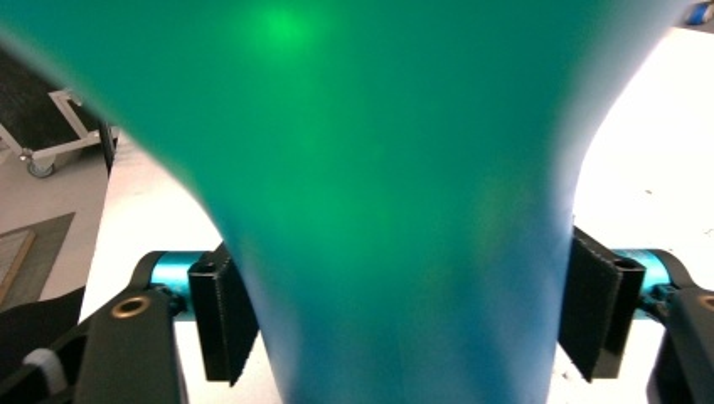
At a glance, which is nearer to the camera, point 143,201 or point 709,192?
point 709,192

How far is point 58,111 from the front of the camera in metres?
1.627

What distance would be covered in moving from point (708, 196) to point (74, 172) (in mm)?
2248

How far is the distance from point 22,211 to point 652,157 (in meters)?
2.133

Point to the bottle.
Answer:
(379, 209)

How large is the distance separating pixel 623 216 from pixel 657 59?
0.218 meters

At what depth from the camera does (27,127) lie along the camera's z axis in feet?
5.350

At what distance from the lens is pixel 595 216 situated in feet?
0.610

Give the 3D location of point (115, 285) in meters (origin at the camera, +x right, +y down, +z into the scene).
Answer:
(-0.130, 0.045, 0.196)

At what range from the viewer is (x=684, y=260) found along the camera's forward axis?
15.9 cm

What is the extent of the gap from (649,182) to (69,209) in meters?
1.920

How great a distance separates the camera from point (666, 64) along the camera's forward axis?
300 millimetres

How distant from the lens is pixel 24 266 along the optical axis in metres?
1.284

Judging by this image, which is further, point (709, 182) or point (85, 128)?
point (85, 128)

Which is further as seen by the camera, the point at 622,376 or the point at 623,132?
the point at 623,132

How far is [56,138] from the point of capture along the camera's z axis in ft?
5.561

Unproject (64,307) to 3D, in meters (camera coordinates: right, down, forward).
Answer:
(-0.219, 0.080, 0.273)

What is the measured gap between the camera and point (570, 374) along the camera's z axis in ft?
0.379
